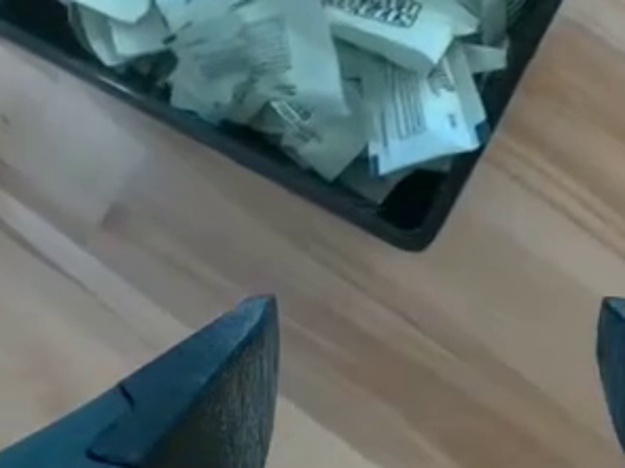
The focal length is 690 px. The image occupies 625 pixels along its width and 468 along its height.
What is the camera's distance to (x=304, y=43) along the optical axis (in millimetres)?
178

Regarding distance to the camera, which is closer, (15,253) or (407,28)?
(407,28)

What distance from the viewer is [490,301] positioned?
22.8cm

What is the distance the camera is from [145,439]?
0.066 meters

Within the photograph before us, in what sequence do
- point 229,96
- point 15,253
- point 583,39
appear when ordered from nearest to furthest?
1. point 229,96
2. point 583,39
3. point 15,253

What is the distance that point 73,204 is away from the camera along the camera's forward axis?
0.265 meters

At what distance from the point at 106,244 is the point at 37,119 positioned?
0.058 meters

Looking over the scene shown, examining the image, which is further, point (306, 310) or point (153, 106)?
point (306, 310)

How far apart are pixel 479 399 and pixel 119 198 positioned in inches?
5.80

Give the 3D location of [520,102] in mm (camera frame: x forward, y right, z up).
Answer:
(234, 73, 46)

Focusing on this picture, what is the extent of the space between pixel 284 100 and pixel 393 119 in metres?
0.031

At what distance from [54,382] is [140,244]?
0.189 feet

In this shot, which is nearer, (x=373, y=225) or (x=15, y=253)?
(x=373, y=225)

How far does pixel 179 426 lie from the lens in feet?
0.228

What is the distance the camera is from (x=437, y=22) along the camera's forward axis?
19.1 centimetres

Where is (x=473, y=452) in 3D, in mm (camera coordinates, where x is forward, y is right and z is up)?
(224, 53, -71)

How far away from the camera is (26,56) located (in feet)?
0.910

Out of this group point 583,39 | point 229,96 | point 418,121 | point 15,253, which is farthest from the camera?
point 15,253

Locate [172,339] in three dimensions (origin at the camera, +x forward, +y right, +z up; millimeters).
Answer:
(251, -48, -37)

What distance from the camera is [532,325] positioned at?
22.4cm

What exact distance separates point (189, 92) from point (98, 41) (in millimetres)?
33

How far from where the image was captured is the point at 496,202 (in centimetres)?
23.1

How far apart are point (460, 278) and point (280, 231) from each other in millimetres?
65
